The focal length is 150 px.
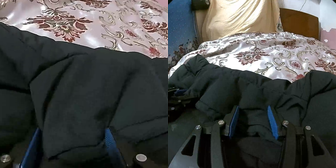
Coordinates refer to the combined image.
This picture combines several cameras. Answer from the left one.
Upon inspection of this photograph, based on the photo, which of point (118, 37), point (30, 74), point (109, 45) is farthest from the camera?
point (118, 37)

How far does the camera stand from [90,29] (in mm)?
311

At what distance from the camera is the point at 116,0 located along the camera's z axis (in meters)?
0.628

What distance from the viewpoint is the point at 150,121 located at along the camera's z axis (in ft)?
0.382

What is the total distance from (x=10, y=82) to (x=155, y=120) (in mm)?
127

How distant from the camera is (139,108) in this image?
119mm

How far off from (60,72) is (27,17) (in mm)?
269

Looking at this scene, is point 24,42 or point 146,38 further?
point 146,38

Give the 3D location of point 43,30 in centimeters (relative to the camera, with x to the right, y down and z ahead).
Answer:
(-7.5, -10.2, 25.9)

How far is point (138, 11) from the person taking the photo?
0.636 meters

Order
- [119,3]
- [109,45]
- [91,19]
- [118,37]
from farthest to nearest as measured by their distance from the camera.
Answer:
[119,3], [91,19], [118,37], [109,45]

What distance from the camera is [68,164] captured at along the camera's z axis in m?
0.088

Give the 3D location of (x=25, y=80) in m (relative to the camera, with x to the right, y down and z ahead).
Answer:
(-0.047, -0.003, 0.111)

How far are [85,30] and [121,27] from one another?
0.449 feet

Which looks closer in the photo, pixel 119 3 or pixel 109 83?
pixel 109 83

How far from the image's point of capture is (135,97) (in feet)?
0.405

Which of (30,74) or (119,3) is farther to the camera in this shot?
(119,3)

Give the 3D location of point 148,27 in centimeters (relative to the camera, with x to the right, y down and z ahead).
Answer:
(23.8, -20.7, 47.1)

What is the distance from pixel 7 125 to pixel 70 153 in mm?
48

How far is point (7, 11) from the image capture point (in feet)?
0.950

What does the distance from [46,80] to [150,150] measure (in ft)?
0.337

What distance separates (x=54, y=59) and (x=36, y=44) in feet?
0.070

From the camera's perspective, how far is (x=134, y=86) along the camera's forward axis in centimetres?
12.8
